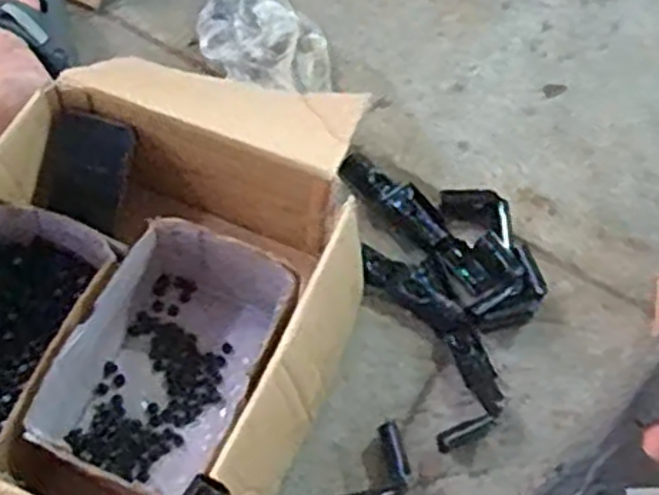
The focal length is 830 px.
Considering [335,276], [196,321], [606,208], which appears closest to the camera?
[335,276]

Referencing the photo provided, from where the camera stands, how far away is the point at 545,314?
805 mm

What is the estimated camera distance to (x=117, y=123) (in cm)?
74.3

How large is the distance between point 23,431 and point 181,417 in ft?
0.49

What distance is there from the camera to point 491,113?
89.1cm

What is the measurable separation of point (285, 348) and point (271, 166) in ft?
0.53

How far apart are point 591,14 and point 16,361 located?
0.71 metres

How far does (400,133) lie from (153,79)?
10.22 inches

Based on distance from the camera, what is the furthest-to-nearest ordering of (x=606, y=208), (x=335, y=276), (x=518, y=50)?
(x=518, y=50) > (x=606, y=208) > (x=335, y=276)

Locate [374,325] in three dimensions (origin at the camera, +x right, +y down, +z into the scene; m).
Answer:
(0.041, 0.073, 0.776)

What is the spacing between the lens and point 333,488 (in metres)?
0.71

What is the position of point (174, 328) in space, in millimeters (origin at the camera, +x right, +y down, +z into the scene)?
(-141, 74, 753)

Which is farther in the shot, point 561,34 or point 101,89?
point 561,34

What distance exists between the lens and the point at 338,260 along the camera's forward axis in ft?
2.23

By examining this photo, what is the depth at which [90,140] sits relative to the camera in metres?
0.79

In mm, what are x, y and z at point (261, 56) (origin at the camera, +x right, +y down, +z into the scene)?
(-72, -203, 877)

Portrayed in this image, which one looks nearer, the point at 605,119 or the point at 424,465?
the point at 424,465

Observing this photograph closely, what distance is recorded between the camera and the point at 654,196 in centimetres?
84.8

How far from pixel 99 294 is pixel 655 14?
0.69 meters

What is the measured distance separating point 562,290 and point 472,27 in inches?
12.64

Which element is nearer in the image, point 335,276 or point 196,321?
point 335,276

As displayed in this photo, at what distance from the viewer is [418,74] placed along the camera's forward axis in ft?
3.01

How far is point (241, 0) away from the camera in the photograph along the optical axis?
0.92 m
